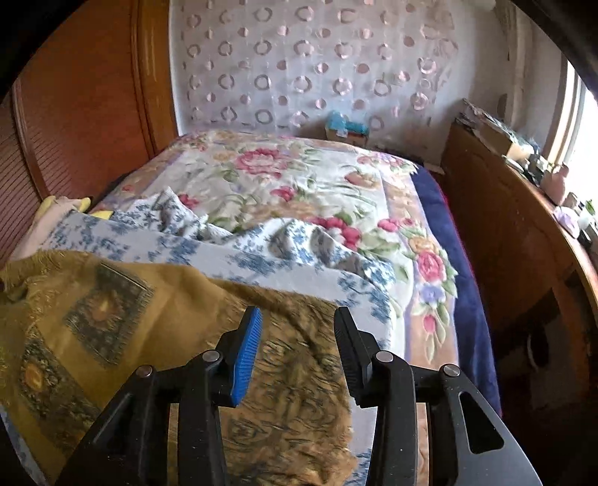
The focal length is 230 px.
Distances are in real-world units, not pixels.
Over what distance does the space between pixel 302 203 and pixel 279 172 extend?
24.3 centimetres

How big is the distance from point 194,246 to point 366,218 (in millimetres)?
609

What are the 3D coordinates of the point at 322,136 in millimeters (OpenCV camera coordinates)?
(211, -995, 1738)

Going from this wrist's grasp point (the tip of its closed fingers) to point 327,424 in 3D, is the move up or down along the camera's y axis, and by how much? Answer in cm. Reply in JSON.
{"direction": "down", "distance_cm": 8.7}

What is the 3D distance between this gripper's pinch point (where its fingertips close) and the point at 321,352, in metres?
0.062

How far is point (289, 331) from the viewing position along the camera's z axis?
18.5 centimetres

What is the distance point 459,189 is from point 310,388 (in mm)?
1726

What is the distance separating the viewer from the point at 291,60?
4.254ft

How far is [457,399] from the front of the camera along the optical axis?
0.049 m

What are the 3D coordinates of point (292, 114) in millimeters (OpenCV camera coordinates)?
(-39, -1155, 1642)

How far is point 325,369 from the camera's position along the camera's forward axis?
165 millimetres

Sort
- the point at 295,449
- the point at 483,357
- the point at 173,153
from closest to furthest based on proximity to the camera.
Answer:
the point at 295,449 < the point at 483,357 < the point at 173,153

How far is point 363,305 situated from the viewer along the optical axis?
219 mm

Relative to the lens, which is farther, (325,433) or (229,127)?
(229,127)

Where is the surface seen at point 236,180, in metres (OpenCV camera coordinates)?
(-0.243, -0.302, 0.871)

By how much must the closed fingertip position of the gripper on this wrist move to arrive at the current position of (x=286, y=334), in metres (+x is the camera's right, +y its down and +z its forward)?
(-0.009, 0.029, 0.055)

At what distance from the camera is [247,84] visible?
147.6 cm

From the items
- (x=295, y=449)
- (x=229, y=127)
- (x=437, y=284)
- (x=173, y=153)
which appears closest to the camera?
(x=295, y=449)

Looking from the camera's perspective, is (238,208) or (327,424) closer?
(327,424)

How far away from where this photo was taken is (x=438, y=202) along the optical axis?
0.879 m

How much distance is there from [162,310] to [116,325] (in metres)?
0.054

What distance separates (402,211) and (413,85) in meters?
1.279

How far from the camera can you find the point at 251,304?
20.2cm

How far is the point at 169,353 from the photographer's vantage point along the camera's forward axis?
160 mm

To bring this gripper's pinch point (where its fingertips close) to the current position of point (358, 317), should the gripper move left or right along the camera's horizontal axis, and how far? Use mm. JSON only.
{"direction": "right", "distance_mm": 58}

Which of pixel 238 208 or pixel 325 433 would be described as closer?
pixel 325 433

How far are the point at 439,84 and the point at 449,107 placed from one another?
0.680 ft
